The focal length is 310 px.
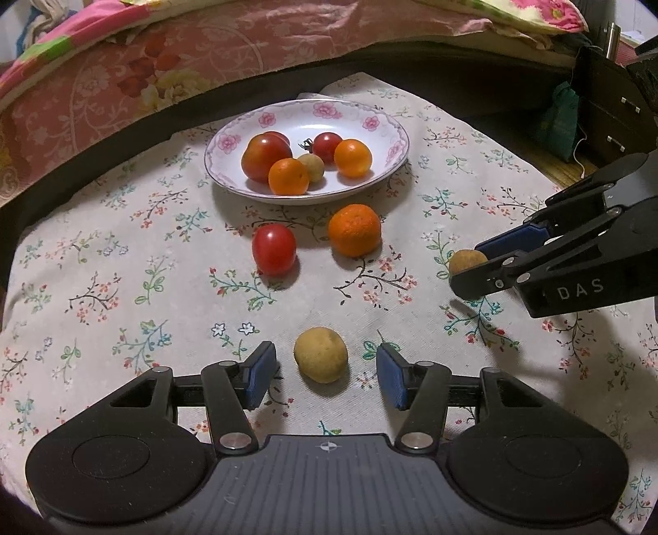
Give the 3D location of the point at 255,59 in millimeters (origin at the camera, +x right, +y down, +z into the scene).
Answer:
(-93, -275, 308)

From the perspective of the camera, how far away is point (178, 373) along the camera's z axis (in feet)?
0.530

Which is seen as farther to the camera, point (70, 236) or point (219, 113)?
point (219, 113)

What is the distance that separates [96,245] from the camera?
8.82 inches

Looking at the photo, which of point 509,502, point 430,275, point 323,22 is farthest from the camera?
point 323,22

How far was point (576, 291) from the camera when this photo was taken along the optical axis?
90mm

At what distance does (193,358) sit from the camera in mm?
168

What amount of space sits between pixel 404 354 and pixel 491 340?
0.060m

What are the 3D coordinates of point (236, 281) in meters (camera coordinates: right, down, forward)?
(-0.063, 0.002, 0.202)

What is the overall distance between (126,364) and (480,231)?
0.916 feet

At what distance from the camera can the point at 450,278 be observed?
183 mm

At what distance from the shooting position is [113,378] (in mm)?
155

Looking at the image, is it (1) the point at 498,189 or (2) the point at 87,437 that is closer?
(2) the point at 87,437

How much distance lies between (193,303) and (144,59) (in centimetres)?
29.9

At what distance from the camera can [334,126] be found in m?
0.306

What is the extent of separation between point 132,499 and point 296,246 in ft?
0.643

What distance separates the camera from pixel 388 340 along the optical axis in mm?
176

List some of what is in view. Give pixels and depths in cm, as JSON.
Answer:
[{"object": "flowered plate", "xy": [387, 124], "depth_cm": 27.5}, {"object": "mandarin", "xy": [354, 231], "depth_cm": 19.8}, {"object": "pink flowered quilt", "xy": [206, 54], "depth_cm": 27.5}, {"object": "loose tomato", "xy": [274, 249], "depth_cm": 19.1}]
